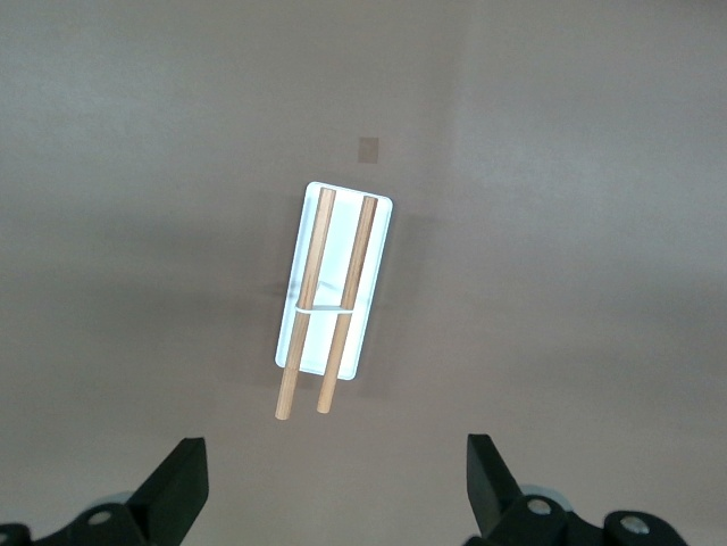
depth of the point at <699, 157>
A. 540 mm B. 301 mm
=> A
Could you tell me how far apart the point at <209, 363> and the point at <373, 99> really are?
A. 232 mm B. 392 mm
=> B
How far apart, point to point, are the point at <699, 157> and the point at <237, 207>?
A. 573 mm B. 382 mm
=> A
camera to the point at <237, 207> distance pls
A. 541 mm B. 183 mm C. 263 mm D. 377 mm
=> A
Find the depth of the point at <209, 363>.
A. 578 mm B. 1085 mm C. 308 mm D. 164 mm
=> A
